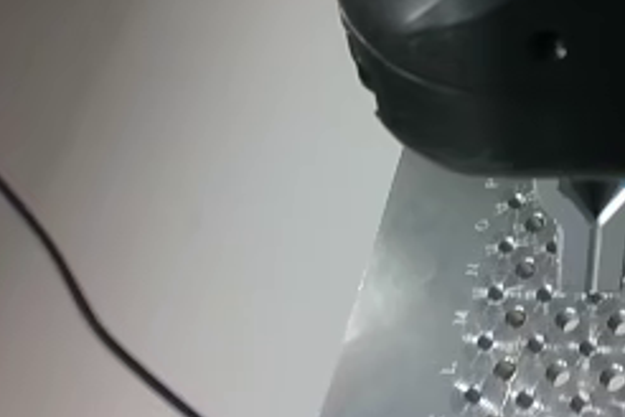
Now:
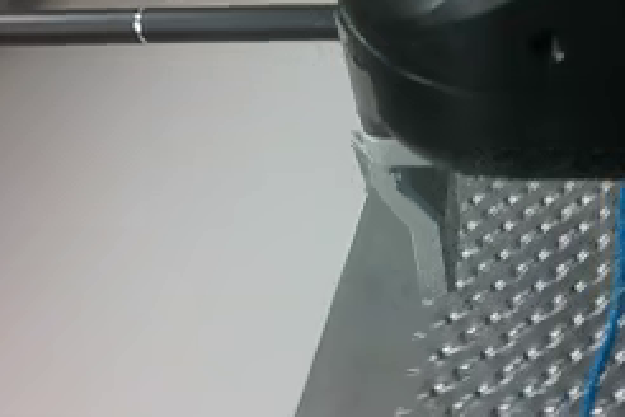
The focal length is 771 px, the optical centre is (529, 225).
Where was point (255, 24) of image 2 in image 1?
out of view
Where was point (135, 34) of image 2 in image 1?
out of view
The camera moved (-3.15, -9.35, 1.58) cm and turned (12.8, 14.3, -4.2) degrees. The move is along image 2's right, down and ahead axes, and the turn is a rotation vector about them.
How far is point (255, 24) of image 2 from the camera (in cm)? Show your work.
Match in image 1: out of view, so can't triangulate
Estimated depth ≈ 63.2 cm
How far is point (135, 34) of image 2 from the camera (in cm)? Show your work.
Match in image 1: out of view, so can't triangulate
Estimated depth ≈ 64.6 cm
